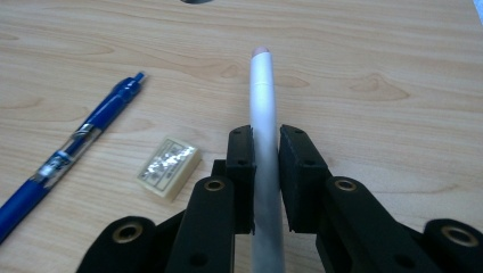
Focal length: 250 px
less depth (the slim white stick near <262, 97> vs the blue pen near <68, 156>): The slim white stick.
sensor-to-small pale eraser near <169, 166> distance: 13 centimetres.
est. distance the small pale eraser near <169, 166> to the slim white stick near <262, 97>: 6 centimetres.
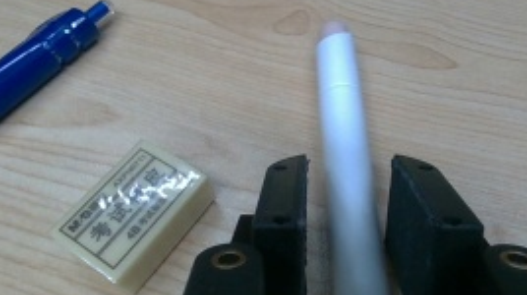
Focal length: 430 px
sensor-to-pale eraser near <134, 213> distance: 10 centimetres.
